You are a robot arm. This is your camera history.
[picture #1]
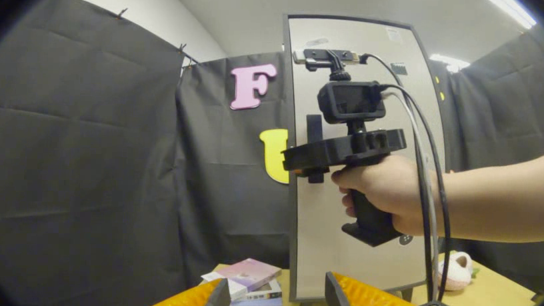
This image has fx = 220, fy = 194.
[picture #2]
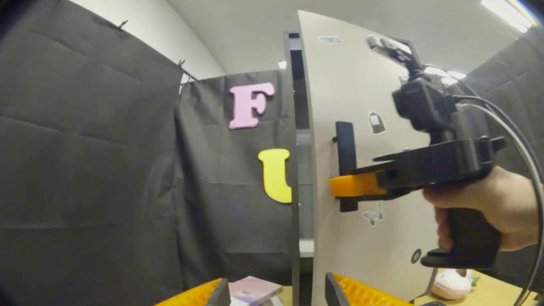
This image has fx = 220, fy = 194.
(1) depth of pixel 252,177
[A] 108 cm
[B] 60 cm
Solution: A
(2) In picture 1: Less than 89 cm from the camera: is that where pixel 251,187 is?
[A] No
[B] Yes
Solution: A
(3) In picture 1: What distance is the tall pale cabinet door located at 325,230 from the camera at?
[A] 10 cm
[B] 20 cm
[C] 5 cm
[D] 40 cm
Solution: D
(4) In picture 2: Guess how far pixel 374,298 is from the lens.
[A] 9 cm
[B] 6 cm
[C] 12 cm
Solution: A
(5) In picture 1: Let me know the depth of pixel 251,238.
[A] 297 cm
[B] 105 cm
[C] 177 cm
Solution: B
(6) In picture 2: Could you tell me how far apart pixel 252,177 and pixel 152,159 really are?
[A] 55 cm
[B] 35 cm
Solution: A
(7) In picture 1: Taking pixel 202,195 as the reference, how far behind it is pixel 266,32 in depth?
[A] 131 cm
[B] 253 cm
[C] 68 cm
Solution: A
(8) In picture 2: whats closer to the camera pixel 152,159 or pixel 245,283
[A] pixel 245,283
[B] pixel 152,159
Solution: A
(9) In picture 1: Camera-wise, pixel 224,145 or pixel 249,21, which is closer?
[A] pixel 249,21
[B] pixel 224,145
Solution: B
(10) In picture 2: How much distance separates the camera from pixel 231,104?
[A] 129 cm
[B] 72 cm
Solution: A
